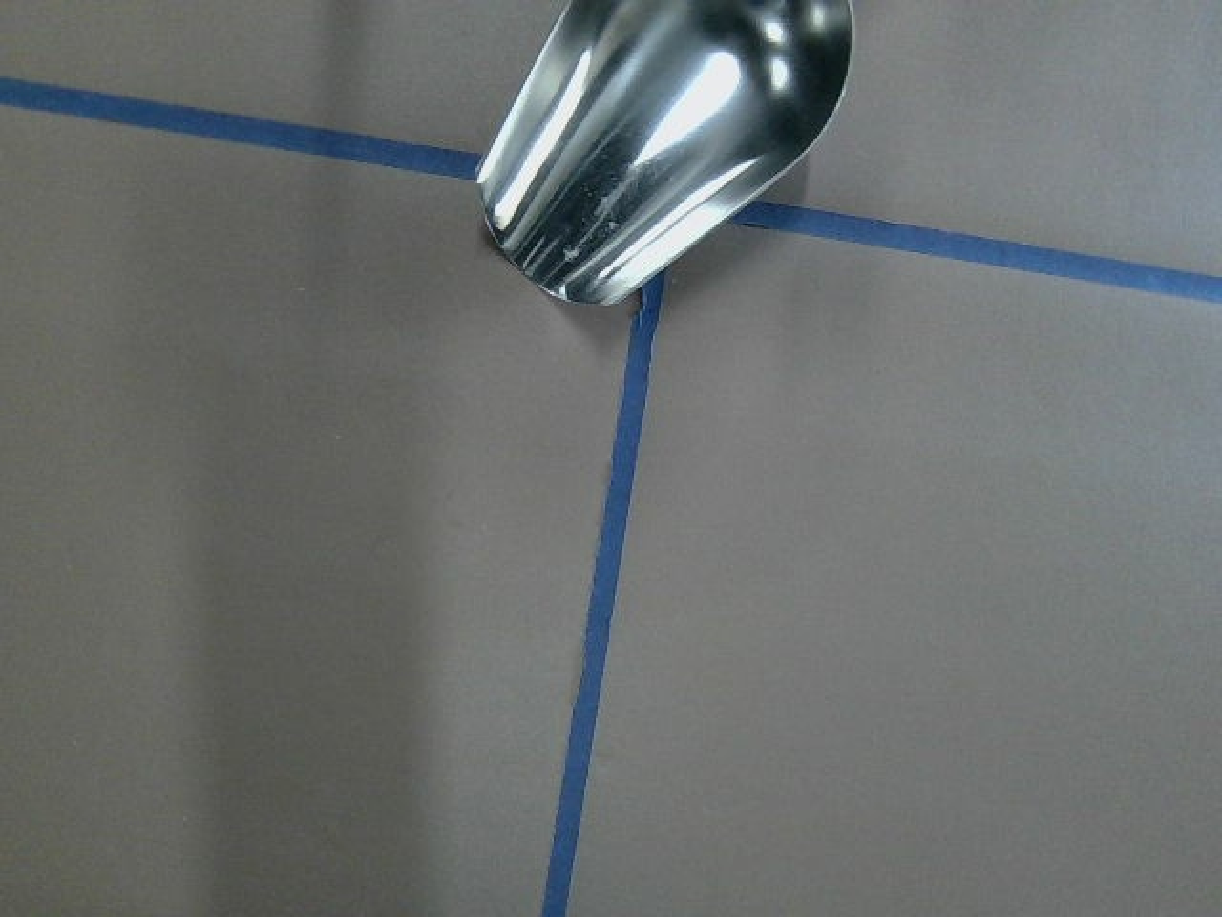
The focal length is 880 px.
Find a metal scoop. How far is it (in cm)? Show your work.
Position in the image: (659, 113)
Endpoints: (489, 151), (804, 151)
Span in the image = 804 − 489 = 315 px
Physical span ≈ 11.4 cm
Distance = focal length × physical span / span in the image = 880 × 11.4 / 315 = 31.8 cm
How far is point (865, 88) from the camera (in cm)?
34.2
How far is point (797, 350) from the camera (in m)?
0.351
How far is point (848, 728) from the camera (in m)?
0.368
